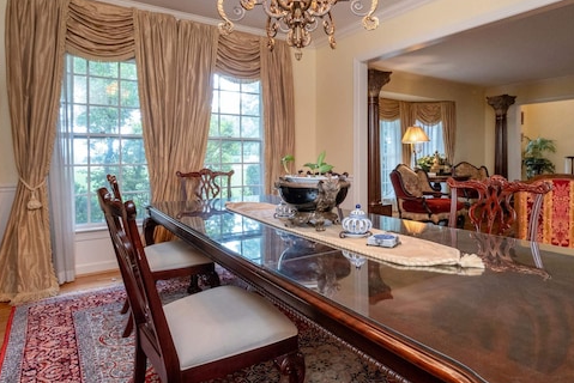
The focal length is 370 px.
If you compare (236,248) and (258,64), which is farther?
(258,64)

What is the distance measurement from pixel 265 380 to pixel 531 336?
1.40 meters

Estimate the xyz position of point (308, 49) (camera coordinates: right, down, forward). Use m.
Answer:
(0.28, -1.80, 4.56)

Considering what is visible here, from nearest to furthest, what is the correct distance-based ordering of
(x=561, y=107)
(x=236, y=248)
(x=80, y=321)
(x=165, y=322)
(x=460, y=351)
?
(x=460, y=351)
(x=165, y=322)
(x=236, y=248)
(x=80, y=321)
(x=561, y=107)

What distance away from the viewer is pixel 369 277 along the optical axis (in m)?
1.08

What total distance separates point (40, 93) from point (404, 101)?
557cm

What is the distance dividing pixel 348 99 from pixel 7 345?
3466 mm

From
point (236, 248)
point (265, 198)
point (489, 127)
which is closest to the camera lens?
point (236, 248)

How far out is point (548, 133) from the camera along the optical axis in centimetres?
883

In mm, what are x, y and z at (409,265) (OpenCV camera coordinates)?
(394, 235, 1172)

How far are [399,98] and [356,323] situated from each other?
20.8 ft

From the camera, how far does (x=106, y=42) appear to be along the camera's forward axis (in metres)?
3.38

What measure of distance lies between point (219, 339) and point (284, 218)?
849 mm

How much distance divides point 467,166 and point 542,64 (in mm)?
1896

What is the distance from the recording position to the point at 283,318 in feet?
4.66

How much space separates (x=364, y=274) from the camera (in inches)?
43.3

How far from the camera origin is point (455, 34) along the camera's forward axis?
2.92 metres

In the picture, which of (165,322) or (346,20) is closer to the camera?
(165,322)

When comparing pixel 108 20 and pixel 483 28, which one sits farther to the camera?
pixel 108 20

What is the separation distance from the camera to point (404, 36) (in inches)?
132

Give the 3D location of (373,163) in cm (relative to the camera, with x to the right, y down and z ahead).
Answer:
(116, -38, 482)

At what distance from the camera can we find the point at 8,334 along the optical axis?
8.00 ft

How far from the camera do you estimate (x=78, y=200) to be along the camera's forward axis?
11.7 ft
